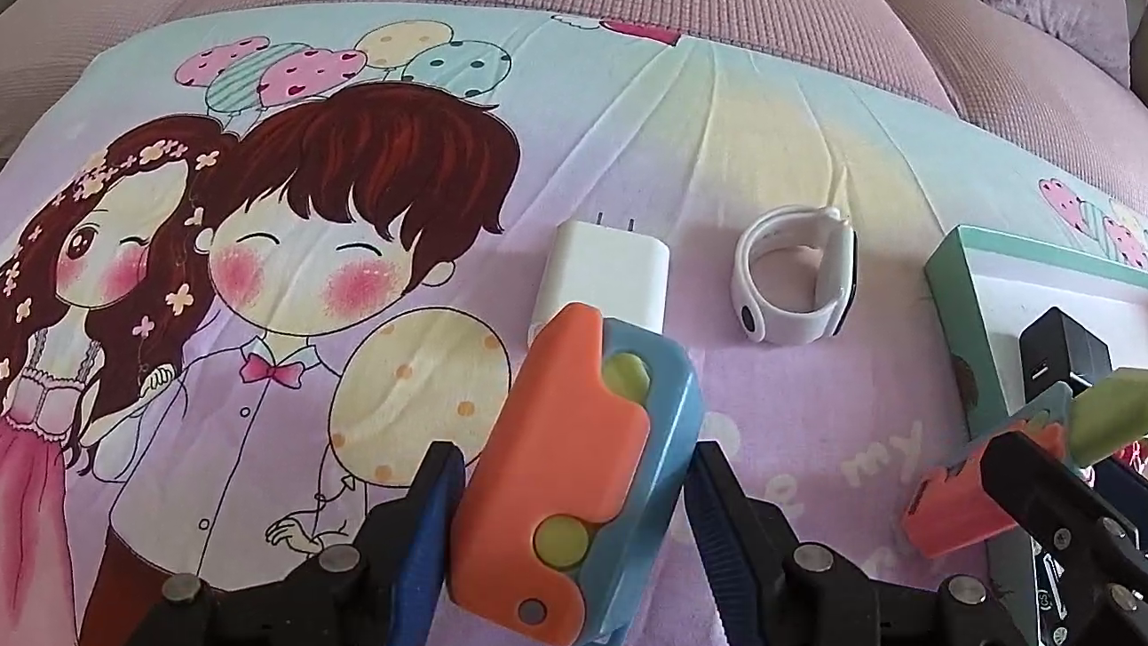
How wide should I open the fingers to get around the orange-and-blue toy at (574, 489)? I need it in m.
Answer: about 0.041 m
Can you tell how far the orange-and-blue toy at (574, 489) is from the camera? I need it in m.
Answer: about 0.102 m
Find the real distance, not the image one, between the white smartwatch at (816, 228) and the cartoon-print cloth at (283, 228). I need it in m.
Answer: about 0.221 m
